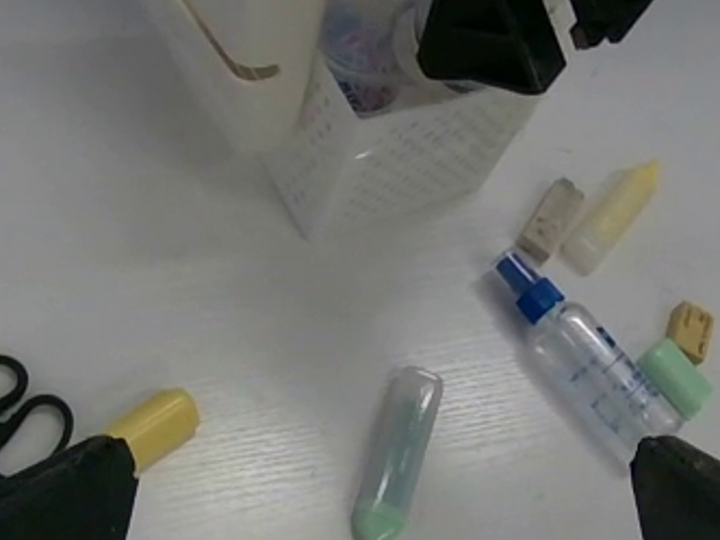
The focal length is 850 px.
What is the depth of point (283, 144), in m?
0.404
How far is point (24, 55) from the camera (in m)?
0.435
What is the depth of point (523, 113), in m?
0.422
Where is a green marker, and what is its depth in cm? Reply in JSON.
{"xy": [415, 391], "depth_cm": 41.9}
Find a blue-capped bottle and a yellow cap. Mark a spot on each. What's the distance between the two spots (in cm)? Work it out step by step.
Blue-capped bottle: at (577, 356), depth ≈ 44.4 cm
Yellow cap: at (163, 421), depth ≈ 36.4 cm
Difference in the image plane ≈ 19.5 cm
Depth difference = 44.4 - 36.4 = 8.0 cm
Straight-line distance = sqrt(difference in the image plane^2 + depth difference^2) = sqrt(19.5^2 + 8.0^2) = 21.1 cm
